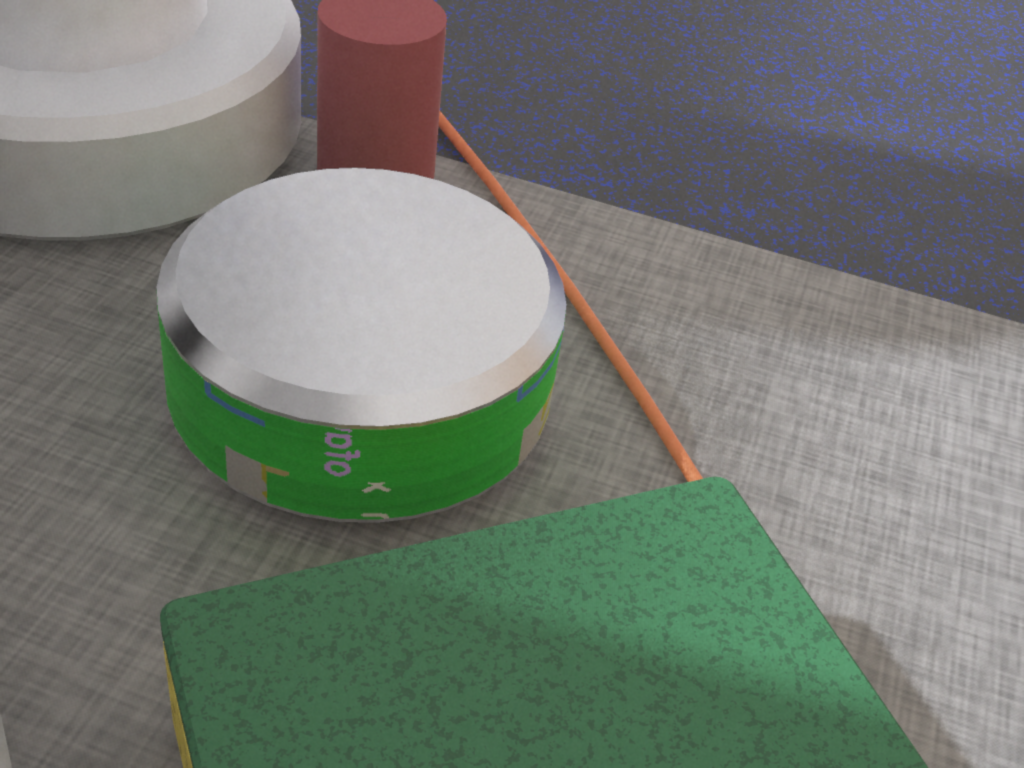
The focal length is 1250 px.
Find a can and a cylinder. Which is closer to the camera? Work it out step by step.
Can: pixel (359, 343), depth ≈ 24.3 cm
Cylinder: pixel (379, 84), depth ≈ 31.6 cm
Compare the depths: 24.3 < 31.6
Closer: can
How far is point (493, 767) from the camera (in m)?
0.181
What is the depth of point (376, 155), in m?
0.330
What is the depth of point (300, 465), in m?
0.239
